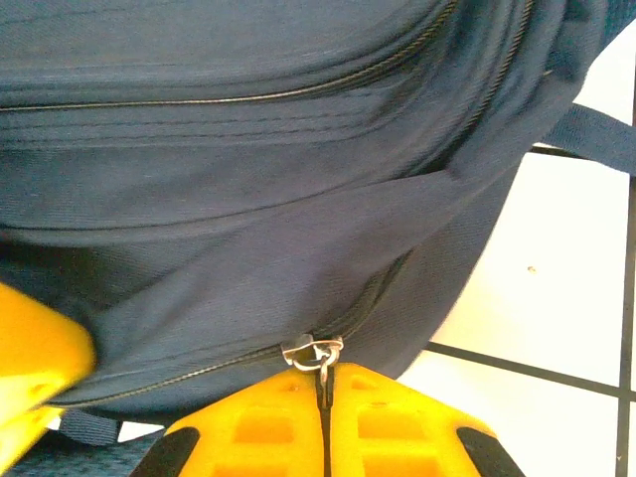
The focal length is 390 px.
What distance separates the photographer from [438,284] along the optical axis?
12.9 centimetres

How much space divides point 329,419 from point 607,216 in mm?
141

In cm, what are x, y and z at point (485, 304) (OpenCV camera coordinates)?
(6.5, 2.4, 15.2)

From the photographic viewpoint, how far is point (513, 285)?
0.497 feet

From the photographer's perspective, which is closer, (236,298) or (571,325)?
(236,298)

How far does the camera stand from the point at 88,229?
0.356ft

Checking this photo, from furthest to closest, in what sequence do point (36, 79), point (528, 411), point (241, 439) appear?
1. point (528, 411)
2. point (36, 79)
3. point (241, 439)

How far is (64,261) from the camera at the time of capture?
11.7cm

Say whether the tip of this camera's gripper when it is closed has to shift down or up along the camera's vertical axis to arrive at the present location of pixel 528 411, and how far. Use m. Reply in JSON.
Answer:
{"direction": "down", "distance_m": 0.029}

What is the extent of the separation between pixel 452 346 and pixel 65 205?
14.0 centimetres

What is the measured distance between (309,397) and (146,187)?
0.235 feet

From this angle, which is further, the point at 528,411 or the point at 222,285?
the point at 528,411

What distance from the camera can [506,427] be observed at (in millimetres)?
145

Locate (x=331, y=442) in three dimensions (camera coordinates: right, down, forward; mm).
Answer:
(2, 31, 61)

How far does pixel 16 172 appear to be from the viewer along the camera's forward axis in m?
0.11

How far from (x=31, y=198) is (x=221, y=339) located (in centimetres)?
6.9

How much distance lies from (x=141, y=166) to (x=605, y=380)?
0.17 meters

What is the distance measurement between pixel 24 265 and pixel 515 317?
0.17 meters

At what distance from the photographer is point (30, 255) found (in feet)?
0.38

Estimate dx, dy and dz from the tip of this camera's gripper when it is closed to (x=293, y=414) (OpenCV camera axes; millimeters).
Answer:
(-6, -4, -24)

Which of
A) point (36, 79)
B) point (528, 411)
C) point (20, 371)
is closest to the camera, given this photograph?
point (20, 371)

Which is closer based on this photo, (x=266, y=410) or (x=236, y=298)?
(x=266, y=410)

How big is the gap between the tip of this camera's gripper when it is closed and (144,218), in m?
0.07

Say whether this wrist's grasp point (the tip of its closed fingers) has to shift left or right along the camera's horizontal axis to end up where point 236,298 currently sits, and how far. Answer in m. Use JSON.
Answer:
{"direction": "left", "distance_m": 0.024}

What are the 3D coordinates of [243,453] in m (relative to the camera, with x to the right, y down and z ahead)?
(-0.011, 0.031, 0.058)

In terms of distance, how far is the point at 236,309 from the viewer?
103 millimetres

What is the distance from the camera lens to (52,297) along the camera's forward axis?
0.377 feet
